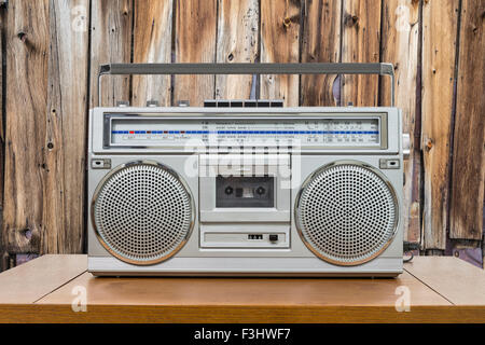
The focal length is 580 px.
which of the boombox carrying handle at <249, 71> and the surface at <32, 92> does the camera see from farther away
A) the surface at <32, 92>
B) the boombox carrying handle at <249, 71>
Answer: A
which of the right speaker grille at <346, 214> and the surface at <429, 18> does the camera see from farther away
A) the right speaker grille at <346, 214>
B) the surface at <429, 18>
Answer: B
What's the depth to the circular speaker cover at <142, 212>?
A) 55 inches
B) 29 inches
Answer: B
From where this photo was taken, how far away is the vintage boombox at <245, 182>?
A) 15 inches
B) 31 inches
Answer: B
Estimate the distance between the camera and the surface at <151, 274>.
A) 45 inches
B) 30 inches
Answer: B
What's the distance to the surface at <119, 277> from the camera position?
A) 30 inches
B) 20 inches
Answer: A
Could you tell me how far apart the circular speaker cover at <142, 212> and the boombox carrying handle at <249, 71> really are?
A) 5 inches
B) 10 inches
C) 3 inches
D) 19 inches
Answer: B
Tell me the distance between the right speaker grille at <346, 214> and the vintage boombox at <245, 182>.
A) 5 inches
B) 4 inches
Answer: A
